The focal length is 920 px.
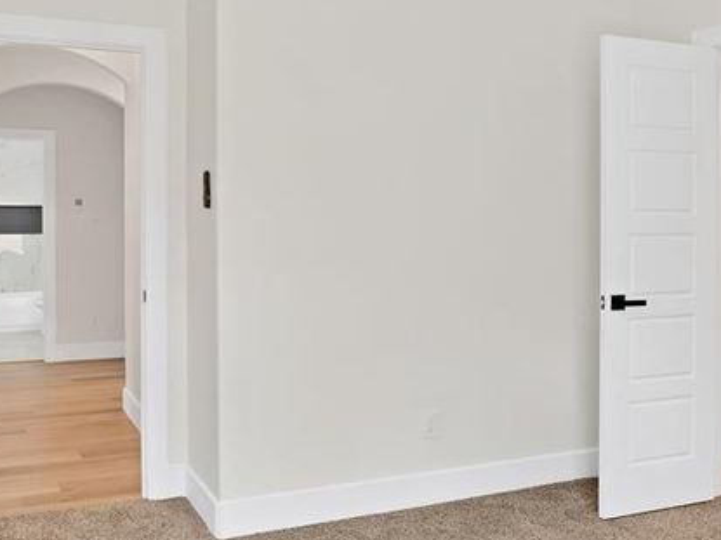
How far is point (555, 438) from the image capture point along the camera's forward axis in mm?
4345

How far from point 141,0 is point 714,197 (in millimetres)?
2658

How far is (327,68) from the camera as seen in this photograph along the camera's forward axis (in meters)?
3.81

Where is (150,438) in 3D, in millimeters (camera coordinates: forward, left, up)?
(4168, 923, -741)

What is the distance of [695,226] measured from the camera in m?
3.95

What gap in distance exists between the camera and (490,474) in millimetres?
4179

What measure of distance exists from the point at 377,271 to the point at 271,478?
95 centimetres

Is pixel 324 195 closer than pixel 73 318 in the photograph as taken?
Yes

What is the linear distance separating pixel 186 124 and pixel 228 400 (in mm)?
1262

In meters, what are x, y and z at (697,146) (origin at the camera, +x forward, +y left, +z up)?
(3.93, -1.47, 0.54)

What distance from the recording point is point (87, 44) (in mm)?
3991

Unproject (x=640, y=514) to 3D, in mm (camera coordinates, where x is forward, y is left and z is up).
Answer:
(3844, -1173, -1023)

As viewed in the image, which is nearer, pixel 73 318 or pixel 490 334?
pixel 490 334

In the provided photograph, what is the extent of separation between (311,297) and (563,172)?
1.38 metres

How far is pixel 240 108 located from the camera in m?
3.68

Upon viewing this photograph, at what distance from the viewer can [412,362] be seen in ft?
13.2

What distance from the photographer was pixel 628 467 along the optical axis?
12.6 feet

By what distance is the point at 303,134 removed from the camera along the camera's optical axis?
3.78 metres

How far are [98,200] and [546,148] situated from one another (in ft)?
19.3

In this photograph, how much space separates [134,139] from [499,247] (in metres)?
2.34
